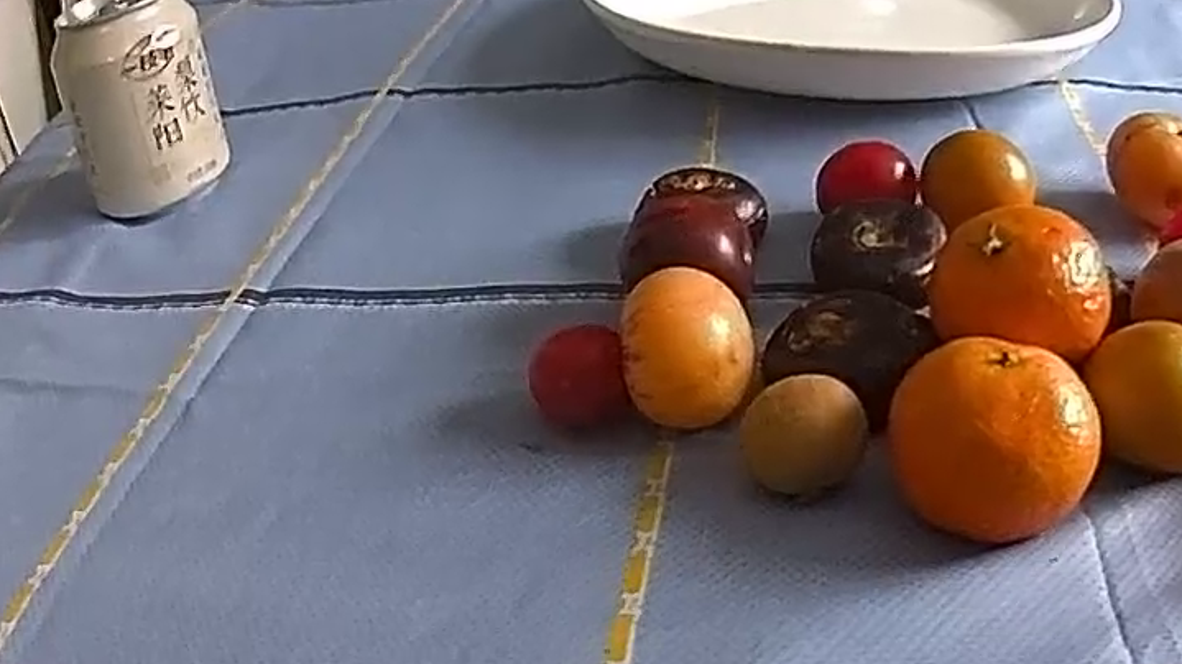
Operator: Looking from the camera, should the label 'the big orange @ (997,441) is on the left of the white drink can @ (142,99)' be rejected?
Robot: yes
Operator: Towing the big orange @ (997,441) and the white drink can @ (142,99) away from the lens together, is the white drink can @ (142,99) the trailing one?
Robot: no
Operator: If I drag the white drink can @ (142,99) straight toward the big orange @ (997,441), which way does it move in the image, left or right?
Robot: right
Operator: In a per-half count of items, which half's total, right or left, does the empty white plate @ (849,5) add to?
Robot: right
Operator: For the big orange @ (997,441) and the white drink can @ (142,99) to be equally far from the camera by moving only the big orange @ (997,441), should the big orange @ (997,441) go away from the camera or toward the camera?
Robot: away from the camera
